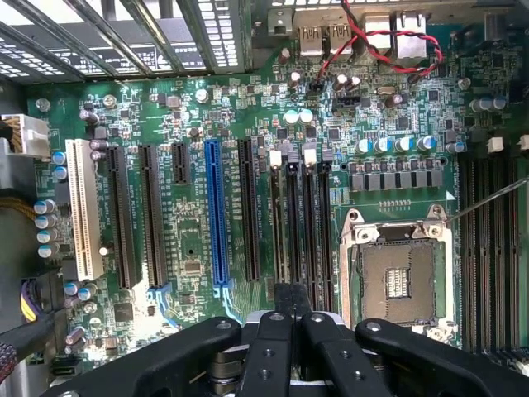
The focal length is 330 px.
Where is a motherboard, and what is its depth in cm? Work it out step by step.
Position in the image: (202, 192)
Edges: (56, 207), (501, 186)
Span in pixels = √((501 − 56)² + (207 − 186)²) = 445 px
Actual span ≈ 29.4 cm
Depth = focal length × actual span / span in pixels = 330 × 29.4 / 445 = 21.8 cm
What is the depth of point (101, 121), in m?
0.207
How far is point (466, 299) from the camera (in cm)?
21.8
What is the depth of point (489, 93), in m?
0.215
